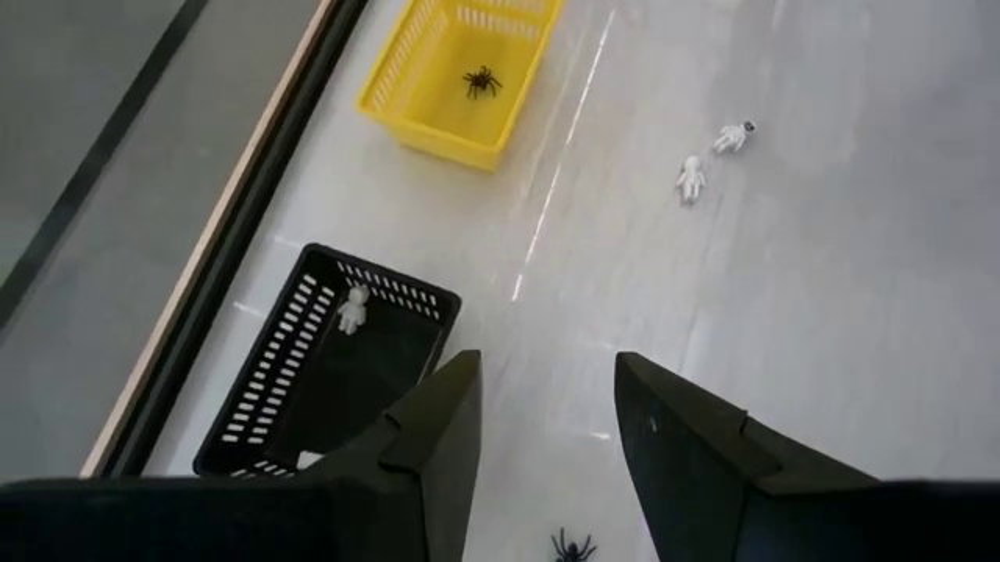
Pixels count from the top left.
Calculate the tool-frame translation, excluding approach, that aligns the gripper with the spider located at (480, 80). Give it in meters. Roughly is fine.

left by 0.03; up by 0.07

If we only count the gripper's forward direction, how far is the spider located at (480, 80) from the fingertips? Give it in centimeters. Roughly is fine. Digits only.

36

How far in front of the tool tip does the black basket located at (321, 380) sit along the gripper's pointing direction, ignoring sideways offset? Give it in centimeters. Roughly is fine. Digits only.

22

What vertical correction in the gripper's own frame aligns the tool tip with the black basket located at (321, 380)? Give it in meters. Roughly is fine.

down by 0.13

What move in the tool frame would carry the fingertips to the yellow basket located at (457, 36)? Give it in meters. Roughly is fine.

left by 0.05; up by 0.11; forward by 0.39

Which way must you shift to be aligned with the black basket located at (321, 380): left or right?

left

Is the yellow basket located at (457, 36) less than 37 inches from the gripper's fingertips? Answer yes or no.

Yes

